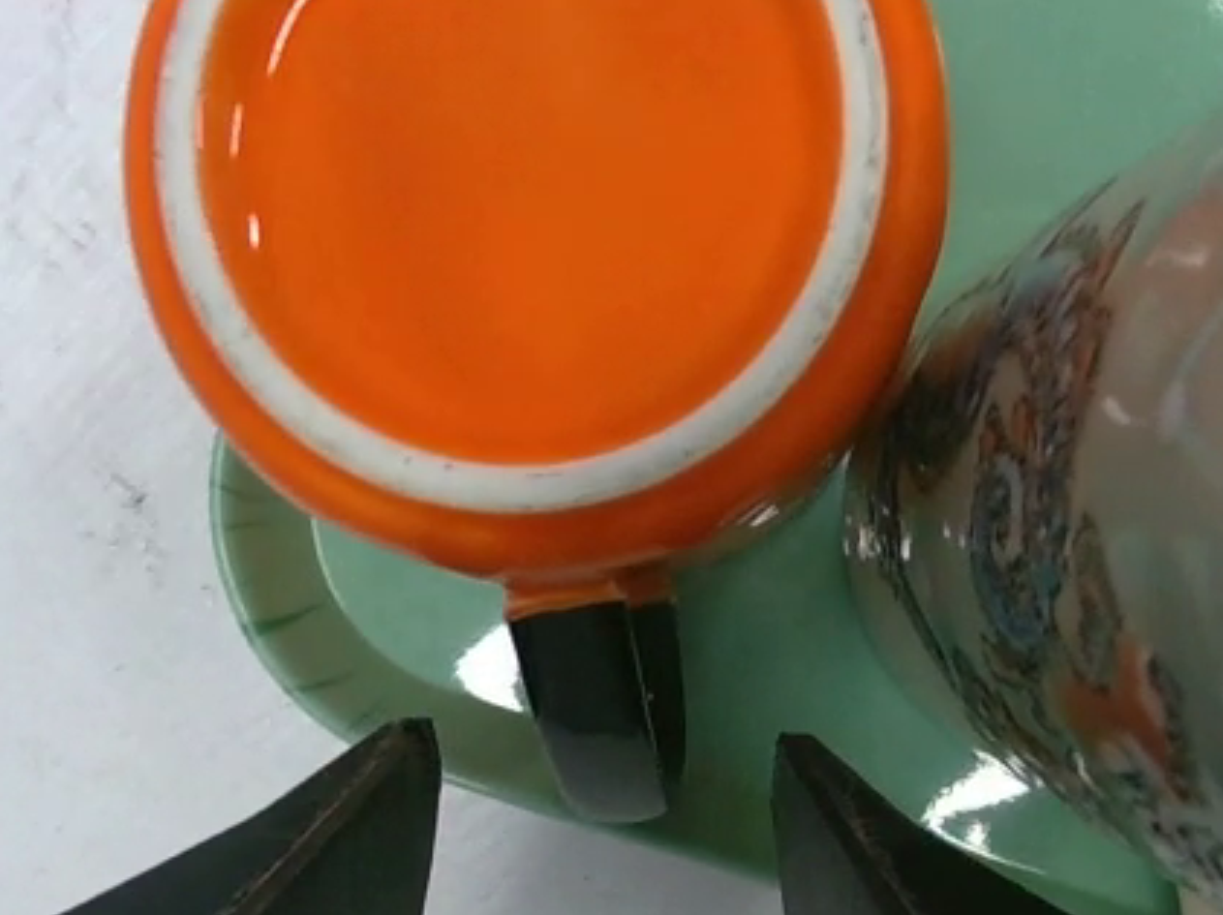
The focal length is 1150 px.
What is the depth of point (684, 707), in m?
0.196
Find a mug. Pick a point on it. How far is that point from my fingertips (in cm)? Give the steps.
Where the fingertips would meet: pixel (597, 757), depth ≈ 14.9 cm
Mug: pixel (541, 219), depth ≈ 10.9 cm
Ahead = object depth − fingertip depth = 10.9 − 14.9 = -4.0 cm
Right of the fingertips ≈ -0.4 cm
Down from the fingertips ≈ -5.6 cm
Distance = √(ahead² + right² + down²) = √((-4.0)² + (-0.4)² + (-5.6)²) = 6.9 cm
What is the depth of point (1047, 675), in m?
0.092
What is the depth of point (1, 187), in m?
0.202
